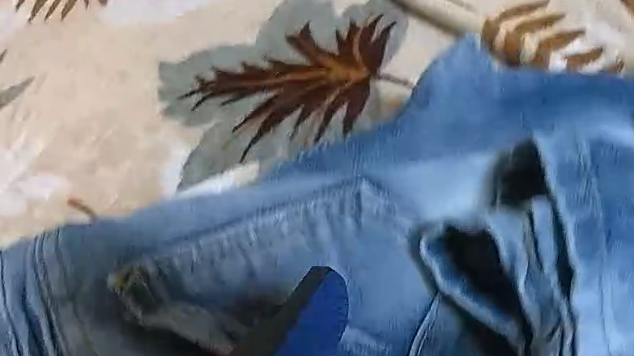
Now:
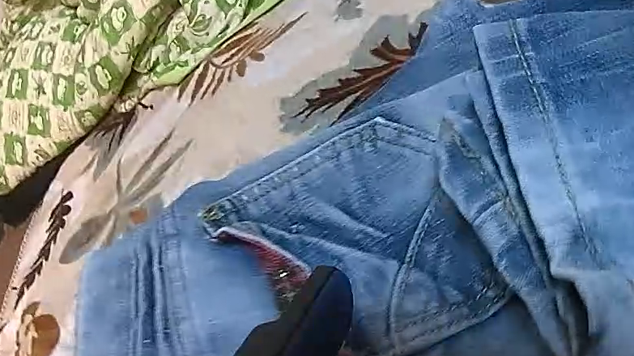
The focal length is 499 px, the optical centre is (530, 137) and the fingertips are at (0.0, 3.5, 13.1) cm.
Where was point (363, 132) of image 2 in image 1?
[345, 202]
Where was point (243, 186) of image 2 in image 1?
[174, 243]
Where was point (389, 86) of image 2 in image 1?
[367, 134]
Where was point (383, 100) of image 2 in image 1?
[364, 156]
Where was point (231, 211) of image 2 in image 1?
[157, 280]
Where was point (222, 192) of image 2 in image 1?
[141, 246]
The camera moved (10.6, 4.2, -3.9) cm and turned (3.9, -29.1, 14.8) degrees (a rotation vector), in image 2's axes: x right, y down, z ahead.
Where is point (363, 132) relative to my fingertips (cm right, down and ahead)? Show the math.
In image 1: (345, 202)
Lens distortion: small
Corrected for the turn = (345, 202) rotated by (-3.9, 29.1, -14.8) degrees = (630, 245)
Parallax in x = 630 - 363 = 267 px
Pixels from centre = 630 - 530 = 100 px
Depth = (focal length * move right - pixels from centre * move ahead) / parallax = (499 * 10.6 - 100 * (-3.9)) / 267 = (5289.4 - (-390)) / 267 = 5679.4 / 267 = 21.3 cm
Right of the camera: about -7.4 cm
Down from the camera: about -0.2 cm
From the fingertips = (right, down, depth) - fingertips = (-7.4, -0.2, 21.3) - (0.0, 3.5, 13.1) = (-7.4, -3.7, 8.2) cm
Would closing now pinch that exact spot? no
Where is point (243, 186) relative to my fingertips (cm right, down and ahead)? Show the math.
In image 1: (174, 243)
Lens distortion: significant, but it mostly cancels in the depth
Corrected for the turn = (174, 243) rotated by (-3.9, 29.1, -14.8) degrees = (503, 303)
Parallax in x = 503 - 243 = 260 px
Pixels from centre = 503 - 530 = -27 px
Depth = (focal length * move right - pixels from centre * move ahead) / parallax = (499 * 10.6 - (-27) * (-3.9)) / 260 = (5289.4 - 105.3) / 260 = 5184.1 / 260 = 19.9 cm
Right of the camera: about -13.1 cm
Down from the camera: about 2.2 cm
From the fingertips = (right, down, depth) - fingertips = (-13.1, 2.2, 19.9) - (0.0, 3.5, 13.1) = (-13.1, -1.3, 6.8) cm
Would closing now pinch that exact spot? no
